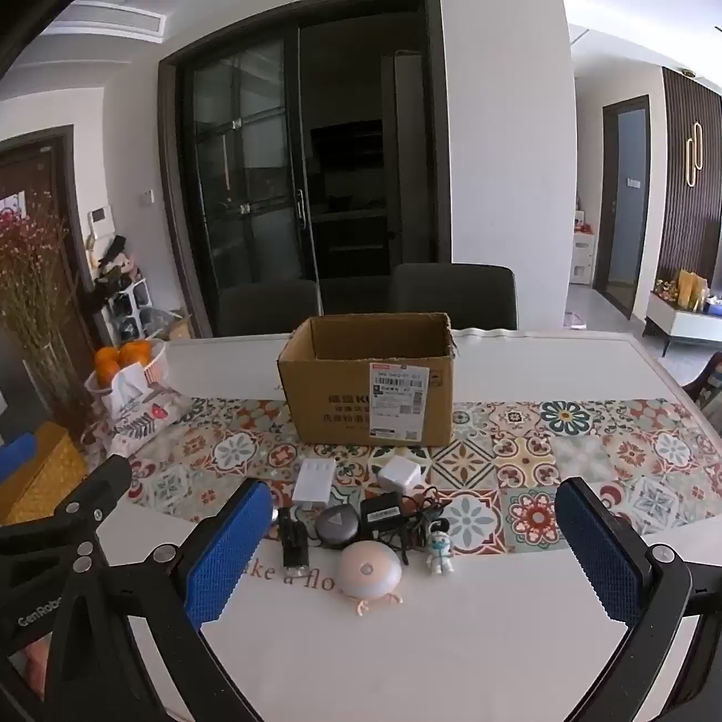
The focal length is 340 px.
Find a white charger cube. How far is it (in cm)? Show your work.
Position in the image: (400, 475)
Edges: (386, 464), (413, 488)
Size in the image = sqrt((413 - 386)^2 + (488 - 464)^2) = 36 px
Real size: about 4.8 cm
Depth = focal length * real size / size in the image = 340 * 4.8 / 36 = 45.3 cm
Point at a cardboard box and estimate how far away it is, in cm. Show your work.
Position in the image: (372, 410)
Edges: (280, 377), (452, 379)
Size in the image = sqrt((452 - 280)^2 + (379 - 377)^2) = 172 px
Real size: about 22.7 cm
Depth = focal length * real size / size in the image = 340 * 22.7 / 172 = 44.9 cm
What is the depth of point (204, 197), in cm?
148.1
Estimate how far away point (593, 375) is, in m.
0.646
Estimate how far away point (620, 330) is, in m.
2.518
